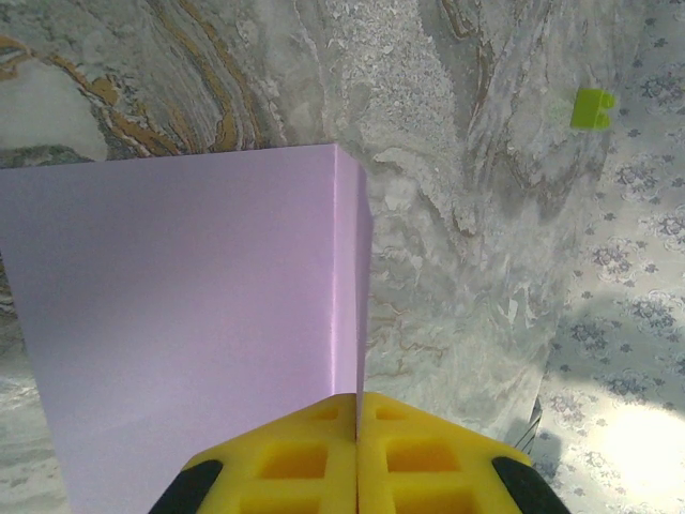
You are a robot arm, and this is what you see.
Less than 20 cm between the lens and the green block at pixel column 591, row 108? Write 1 for yes and 0 for no.
0
How far do you reckon the green block at pixel column 591, row 108 is from the spot at pixel column 408, row 319 (centimeters)?
26.5
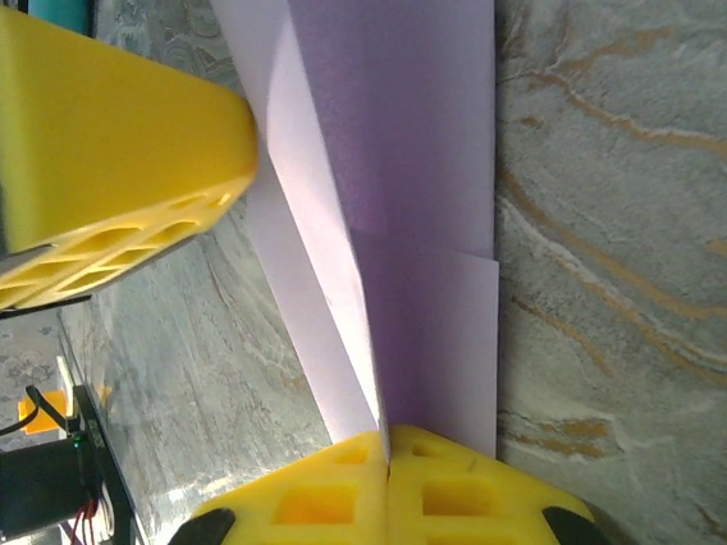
Less than 4.6 cm between the lens and the creased layers at pixel column 407, row 149? Write 1 for yes and 0 for no.
0
How far do you reckon the spot at pixel column 296, row 342 is from the creased layers at pixel column 407, row 149 (centimeters)?
6.7
